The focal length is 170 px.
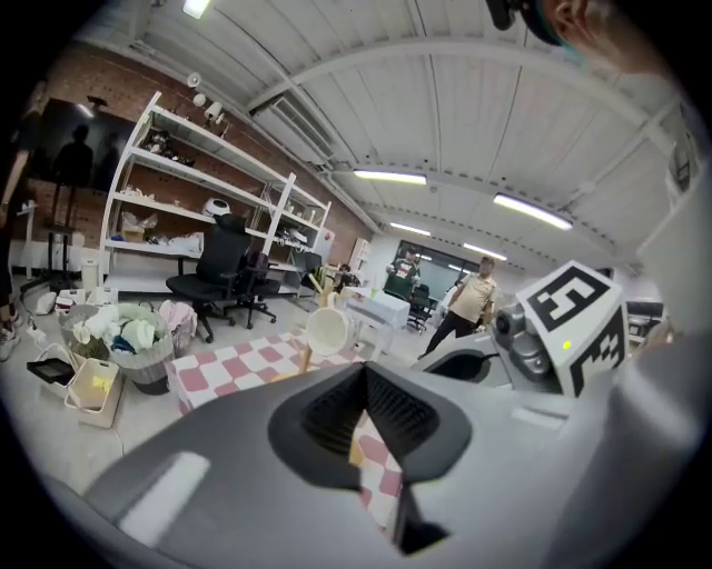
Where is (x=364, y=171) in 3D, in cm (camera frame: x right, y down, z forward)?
(10.1, -172.2, 231.1)

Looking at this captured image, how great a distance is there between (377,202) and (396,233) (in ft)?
3.833

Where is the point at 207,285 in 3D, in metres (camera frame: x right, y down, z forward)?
(-1.352, 0.018, 1.216)

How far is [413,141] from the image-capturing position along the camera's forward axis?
175.3 cm

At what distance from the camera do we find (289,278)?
3.239 m

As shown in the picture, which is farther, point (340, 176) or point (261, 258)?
point (340, 176)

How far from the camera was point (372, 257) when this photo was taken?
5.281 metres

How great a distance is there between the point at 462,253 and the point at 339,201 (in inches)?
147.40

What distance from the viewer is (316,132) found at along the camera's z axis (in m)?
1.846

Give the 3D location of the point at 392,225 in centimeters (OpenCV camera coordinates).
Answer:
(100.6, -170.6, 471.9)

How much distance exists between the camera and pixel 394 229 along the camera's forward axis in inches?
197.26

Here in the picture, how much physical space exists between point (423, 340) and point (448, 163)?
3.265 m

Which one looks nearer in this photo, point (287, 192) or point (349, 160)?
point (287, 192)

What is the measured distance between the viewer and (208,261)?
4.267 ft

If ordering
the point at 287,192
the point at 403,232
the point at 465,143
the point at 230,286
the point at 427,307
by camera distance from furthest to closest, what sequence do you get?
1. the point at 403,232
2. the point at 427,307
3. the point at 287,192
4. the point at 465,143
5. the point at 230,286

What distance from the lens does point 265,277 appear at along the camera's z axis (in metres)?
1.801

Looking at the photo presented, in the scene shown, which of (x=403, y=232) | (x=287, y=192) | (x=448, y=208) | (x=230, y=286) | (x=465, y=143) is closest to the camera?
(x=230, y=286)

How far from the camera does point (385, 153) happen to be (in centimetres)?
221.0

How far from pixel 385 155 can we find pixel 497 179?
168.5cm

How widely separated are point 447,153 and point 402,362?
114.67 inches

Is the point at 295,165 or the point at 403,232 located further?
the point at 403,232

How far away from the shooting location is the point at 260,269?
158.2 cm

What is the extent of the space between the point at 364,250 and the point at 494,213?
3591 millimetres
